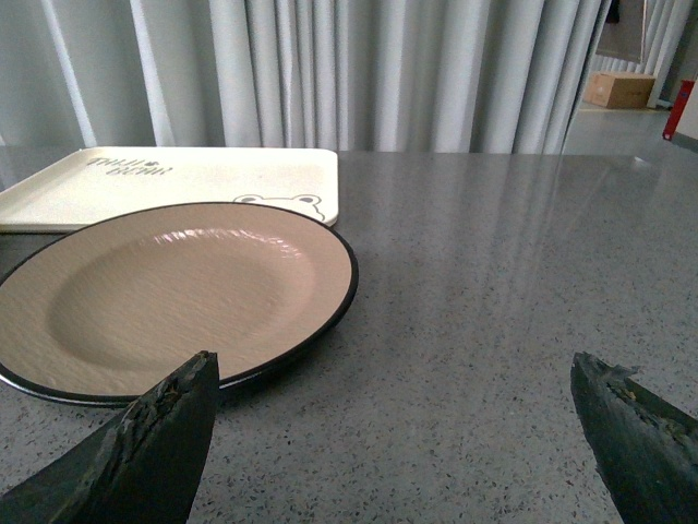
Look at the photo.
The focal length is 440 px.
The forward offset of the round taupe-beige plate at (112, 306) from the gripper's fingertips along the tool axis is 16.6 cm.
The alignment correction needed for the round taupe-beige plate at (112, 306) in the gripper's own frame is 17.1 cm to the left and 10.1 cm down.
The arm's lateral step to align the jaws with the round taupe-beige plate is 17.1 cm to the left.
